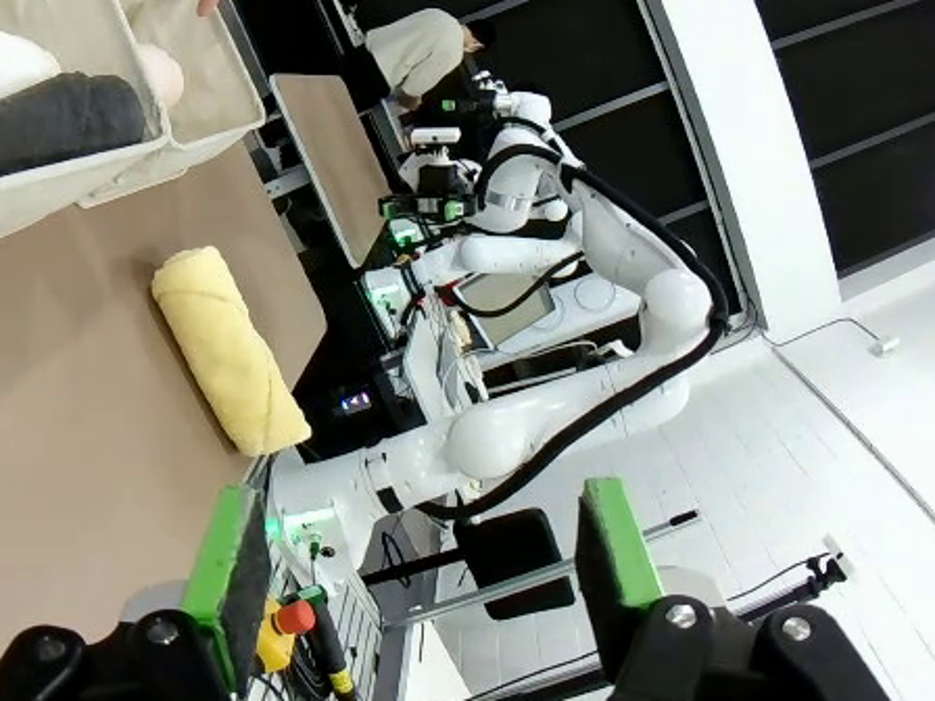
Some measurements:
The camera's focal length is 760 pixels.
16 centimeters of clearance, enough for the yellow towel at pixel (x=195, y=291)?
yes

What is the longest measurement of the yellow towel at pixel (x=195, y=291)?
approx. 21.4 centimeters

